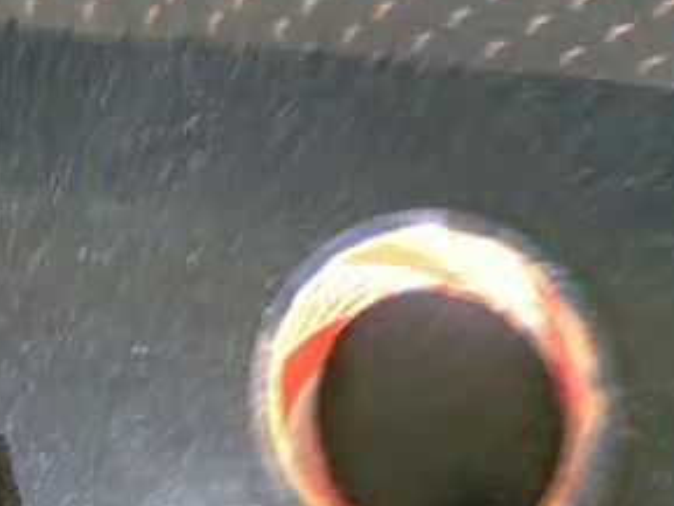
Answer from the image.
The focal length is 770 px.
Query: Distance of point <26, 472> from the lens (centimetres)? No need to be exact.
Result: Its depth is about 25 cm.
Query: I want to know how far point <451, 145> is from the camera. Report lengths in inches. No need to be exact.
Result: Point <451, 145> sits about 10 in away.
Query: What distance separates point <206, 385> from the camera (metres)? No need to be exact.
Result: 0.25 m from the camera.
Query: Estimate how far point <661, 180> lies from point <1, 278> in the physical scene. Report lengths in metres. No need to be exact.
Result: ~0.23 m
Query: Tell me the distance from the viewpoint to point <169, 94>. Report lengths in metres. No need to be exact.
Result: I'd estimate 0.29 m.
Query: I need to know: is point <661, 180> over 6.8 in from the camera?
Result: Yes
